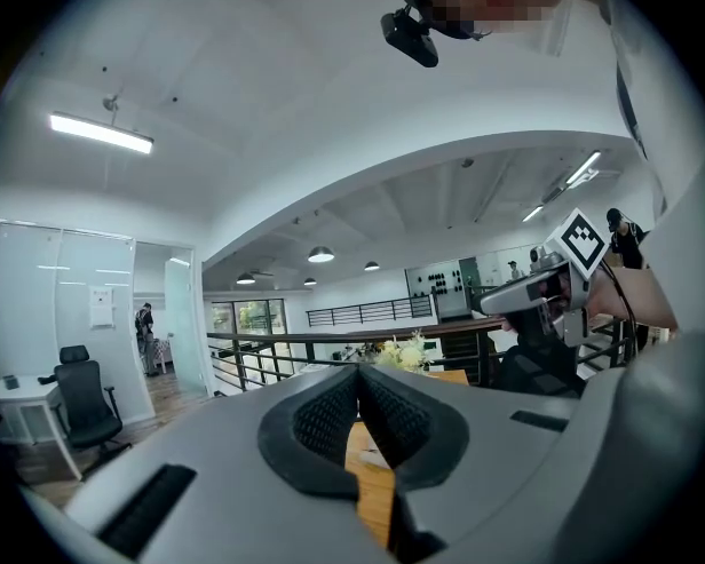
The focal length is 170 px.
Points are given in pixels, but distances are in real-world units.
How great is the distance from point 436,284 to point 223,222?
8.121 metres

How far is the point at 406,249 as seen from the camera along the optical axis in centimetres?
681.9

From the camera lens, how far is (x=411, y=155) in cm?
99.8

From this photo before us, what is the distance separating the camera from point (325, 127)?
4.392 feet

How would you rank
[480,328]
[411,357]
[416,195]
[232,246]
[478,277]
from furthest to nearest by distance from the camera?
[478,277] → [416,195] → [232,246] → [480,328] → [411,357]

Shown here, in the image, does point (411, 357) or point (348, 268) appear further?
point (348, 268)

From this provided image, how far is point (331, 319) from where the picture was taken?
8102 mm

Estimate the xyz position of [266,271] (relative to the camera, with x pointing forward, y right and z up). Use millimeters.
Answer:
(5903, -3146, 382)

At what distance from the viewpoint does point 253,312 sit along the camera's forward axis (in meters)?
6.380

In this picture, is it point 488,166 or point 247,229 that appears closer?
point 247,229

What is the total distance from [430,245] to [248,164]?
6500mm

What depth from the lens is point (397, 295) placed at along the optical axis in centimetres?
727.2

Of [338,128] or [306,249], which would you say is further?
[306,249]

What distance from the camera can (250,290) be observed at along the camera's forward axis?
551.7 centimetres

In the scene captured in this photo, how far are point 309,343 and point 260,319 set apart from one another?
6.398 m

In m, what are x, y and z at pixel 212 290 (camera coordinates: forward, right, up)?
(4.440, -4.292, -0.234)

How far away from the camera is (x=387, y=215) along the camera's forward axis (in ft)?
16.969

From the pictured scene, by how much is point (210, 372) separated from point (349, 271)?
6189 mm

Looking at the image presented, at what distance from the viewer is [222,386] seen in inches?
82.60

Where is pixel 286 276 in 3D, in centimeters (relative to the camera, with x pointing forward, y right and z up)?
(579.1, -229.0, 20.4)

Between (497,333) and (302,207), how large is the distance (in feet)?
16.089

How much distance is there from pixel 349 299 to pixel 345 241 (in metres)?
2.685

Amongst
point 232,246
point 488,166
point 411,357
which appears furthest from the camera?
point 488,166
